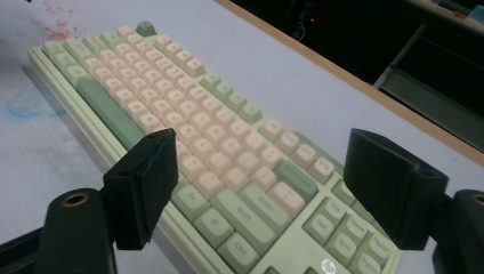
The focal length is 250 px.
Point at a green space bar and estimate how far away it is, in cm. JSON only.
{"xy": [118, 122], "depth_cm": 19.9}
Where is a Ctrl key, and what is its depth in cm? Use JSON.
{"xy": [235, 250], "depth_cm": 15.3}
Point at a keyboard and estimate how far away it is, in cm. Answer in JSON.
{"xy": [264, 214], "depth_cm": 17.5}
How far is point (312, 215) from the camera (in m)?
0.187
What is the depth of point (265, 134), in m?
0.230
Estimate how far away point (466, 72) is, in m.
1.249
